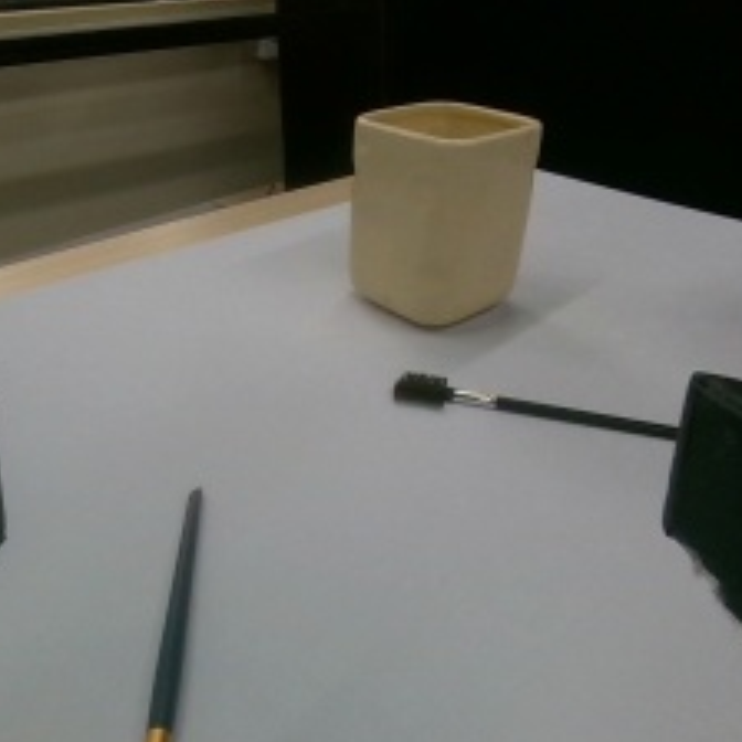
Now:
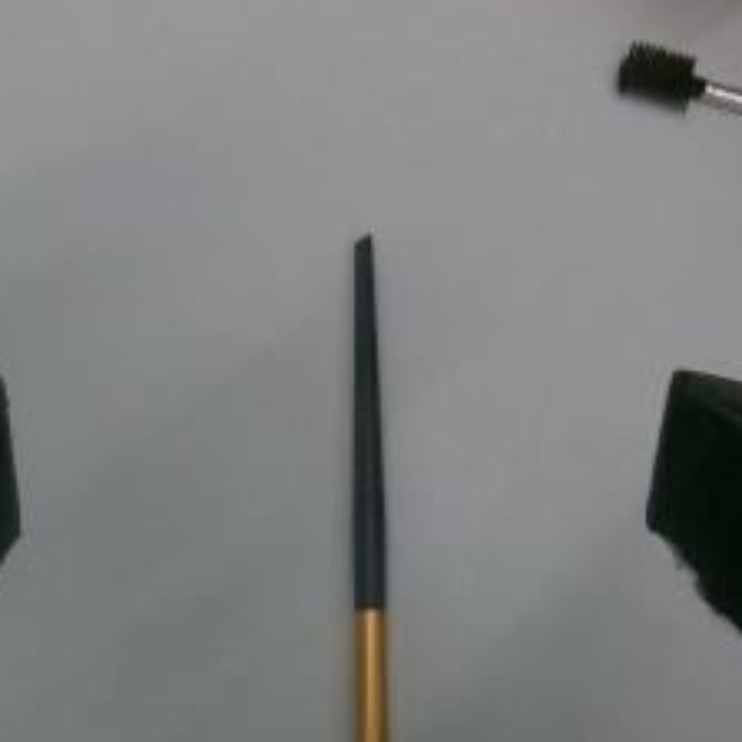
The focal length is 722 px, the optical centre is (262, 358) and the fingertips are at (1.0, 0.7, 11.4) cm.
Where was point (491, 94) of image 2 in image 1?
[302, 408]
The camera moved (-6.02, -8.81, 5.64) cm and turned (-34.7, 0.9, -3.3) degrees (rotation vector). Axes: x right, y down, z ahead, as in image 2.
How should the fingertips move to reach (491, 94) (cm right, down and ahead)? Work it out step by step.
In image 1: (302, 408)
Lens distortion: small
With the camera's turn undone = (302, 408) rotated by (34.7, -0.9, 3.3) degrees = (307, -68)
Shift in x = 307 - 491 = -184 px
Pixels from centre = 307 - 262 = 45 px
Depth = (focal length * move right - pixels from centre * move ahead) / shift = (722 * (-6.02) - 45 * 5.64) / (-184) = (-4346.44 - 253.8) / (-184) = -4600.24 / (-184) = 25.0 cm
Right of the camera = (x - centre x) * depth / focal length = (491 - 262) * 25.0 / 722 = 7.9 cm
Down from the camera = (y - centre y) * depth / focal length = (94 - 358) * 25.0 / 722 = -9.1 cm
From the fingertips = (right, down, depth) - fingertips = (7.9, -9.1, 25.0) - (1.0, 0.7, 11.4) = (6.9, -9.8, 13.6) cm
Between the fingers? no
